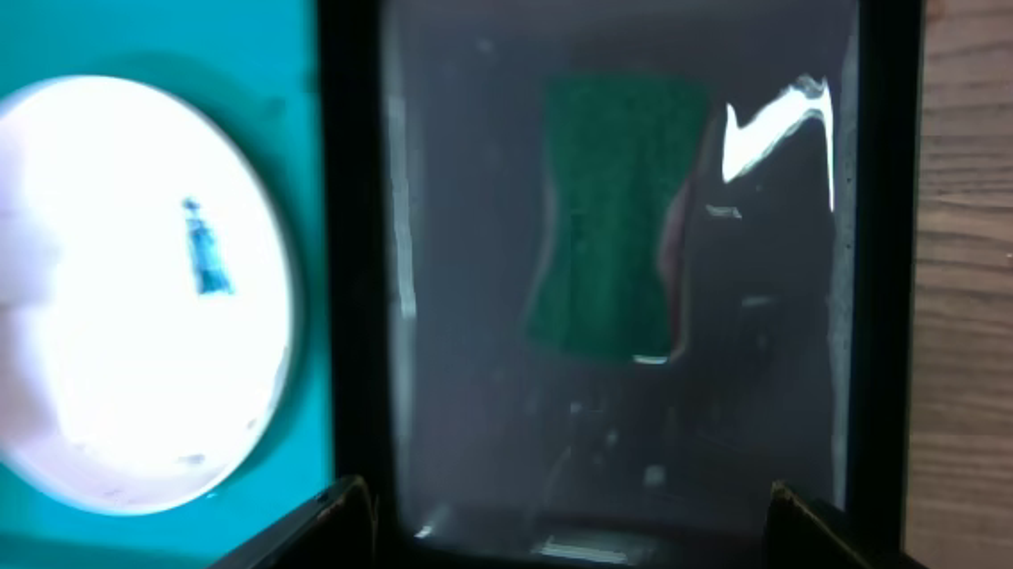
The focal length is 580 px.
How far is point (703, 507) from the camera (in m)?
0.216
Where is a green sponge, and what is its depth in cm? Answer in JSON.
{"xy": [625, 118], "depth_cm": 19.5}
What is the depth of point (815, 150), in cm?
19.6
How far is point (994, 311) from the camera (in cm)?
19.1
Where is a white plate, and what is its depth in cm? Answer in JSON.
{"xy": [145, 355], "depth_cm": 26.5}
